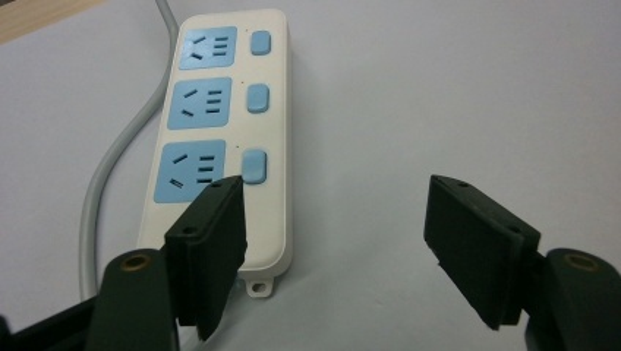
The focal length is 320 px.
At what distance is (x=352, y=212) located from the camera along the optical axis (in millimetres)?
175

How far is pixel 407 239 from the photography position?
0.167 meters

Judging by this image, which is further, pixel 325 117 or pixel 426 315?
pixel 325 117

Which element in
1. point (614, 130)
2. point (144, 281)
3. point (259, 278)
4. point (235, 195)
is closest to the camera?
point (144, 281)

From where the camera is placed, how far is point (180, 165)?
6.37 inches

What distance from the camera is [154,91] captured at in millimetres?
222

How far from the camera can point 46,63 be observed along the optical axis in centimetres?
24.3

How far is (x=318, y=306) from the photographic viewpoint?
157mm

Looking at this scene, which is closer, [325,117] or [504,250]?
[504,250]

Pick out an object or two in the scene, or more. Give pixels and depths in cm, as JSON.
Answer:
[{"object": "blue switch", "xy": [254, 165], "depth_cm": 15.8}, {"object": "strip", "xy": [220, 138], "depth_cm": 16.7}]

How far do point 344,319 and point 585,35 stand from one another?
24.9 cm

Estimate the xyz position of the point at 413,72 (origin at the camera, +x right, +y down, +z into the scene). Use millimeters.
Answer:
(69, -70, 213)

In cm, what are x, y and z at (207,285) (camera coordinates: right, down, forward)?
(-2.3, 2.4, 7.0)

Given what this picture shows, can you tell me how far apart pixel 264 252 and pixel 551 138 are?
17.7cm

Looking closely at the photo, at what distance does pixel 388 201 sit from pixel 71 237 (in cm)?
18.2

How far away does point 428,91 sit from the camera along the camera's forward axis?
205mm

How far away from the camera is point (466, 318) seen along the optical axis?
0.150 m

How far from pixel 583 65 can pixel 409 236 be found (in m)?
0.169
